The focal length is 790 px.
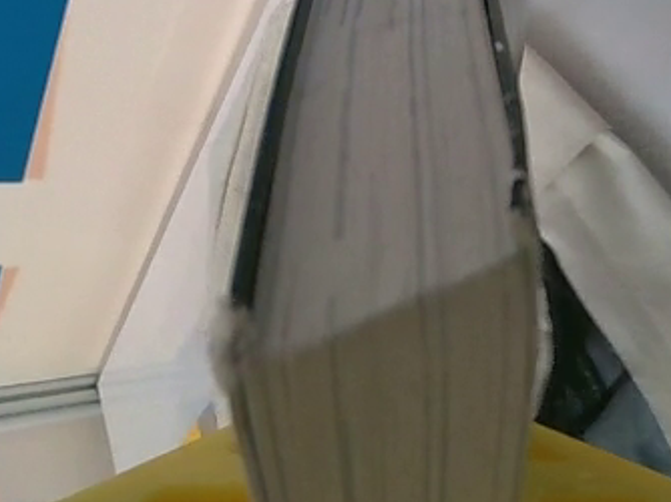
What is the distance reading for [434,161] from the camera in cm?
5.4

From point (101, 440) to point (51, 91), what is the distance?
52.8 cm

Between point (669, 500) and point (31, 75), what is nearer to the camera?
point (669, 500)

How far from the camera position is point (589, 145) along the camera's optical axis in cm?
31.1

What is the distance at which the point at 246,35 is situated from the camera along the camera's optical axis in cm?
64.6

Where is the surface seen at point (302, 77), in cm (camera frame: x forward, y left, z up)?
(6.2, 0.3, 1.4)

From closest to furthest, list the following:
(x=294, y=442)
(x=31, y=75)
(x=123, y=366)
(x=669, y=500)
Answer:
1. (x=294, y=442)
2. (x=669, y=500)
3. (x=31, y=75)
4. (x=123, y=366)

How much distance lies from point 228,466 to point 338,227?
1.36 inches

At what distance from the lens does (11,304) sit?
2.785 feet

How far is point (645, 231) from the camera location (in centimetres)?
30.1

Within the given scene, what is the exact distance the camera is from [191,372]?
73.5 cm

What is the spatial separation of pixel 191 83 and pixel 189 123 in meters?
0.050

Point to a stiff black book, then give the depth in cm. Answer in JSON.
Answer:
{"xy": [392, 187], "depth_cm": 5.3}

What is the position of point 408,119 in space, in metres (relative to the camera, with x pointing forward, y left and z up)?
(0.057, -0.005, 0.010)

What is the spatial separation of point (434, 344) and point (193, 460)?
0.040 metres

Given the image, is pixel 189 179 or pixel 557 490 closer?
pixel 557 490

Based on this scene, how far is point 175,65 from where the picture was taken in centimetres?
65.4

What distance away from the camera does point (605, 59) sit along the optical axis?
321 mm
